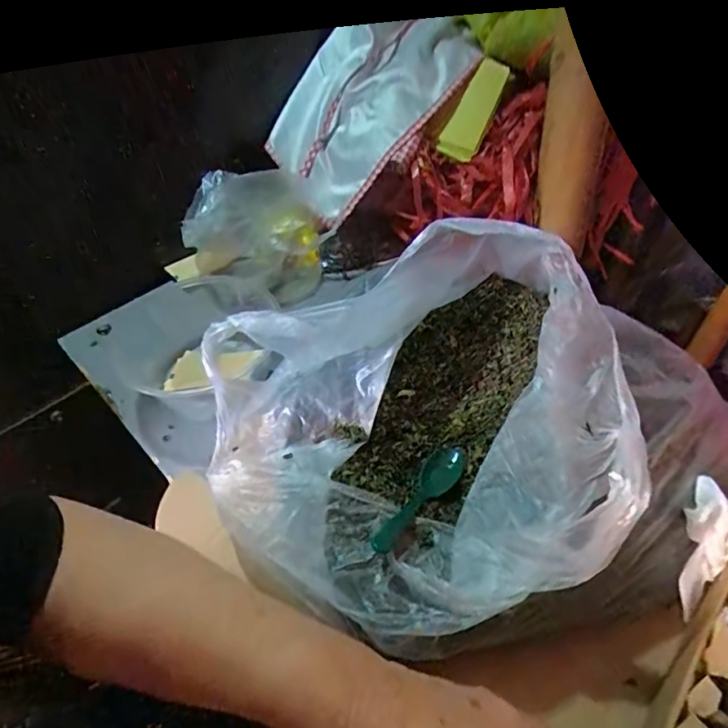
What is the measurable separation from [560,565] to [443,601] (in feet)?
0.259

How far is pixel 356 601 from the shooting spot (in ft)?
1.052

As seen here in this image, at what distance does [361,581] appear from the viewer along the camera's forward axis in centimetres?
33.2

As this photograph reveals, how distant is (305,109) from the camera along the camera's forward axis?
64.9 cm

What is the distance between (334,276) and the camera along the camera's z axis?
2.142 feet

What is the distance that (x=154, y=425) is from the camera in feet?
1.637

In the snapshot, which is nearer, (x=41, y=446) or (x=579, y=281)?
(x=579, y=281)

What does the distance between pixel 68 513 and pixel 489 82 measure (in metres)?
0.623

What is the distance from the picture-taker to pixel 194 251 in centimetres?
63.6

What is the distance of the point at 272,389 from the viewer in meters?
0.441

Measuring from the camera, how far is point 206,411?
0.508 m

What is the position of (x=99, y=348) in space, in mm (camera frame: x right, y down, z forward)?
(-329, -19, 590)

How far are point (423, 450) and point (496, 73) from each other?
1.539 ft

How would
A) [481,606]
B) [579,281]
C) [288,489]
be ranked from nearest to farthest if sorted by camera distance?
1. [481,606]
2. [579,281]
3. [288,489]

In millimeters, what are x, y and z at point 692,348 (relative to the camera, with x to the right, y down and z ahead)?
(447, -22, 646)

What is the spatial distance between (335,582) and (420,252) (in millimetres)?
273

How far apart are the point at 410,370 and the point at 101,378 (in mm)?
350

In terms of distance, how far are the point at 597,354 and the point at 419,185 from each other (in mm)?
347

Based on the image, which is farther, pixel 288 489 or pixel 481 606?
pixel 288 489

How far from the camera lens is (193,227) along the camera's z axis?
0.574 meters

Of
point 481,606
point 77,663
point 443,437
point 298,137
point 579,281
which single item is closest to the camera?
point 77,663

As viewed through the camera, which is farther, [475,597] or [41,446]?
[41,446]

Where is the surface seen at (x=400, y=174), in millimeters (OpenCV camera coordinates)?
(46, -242, 606)
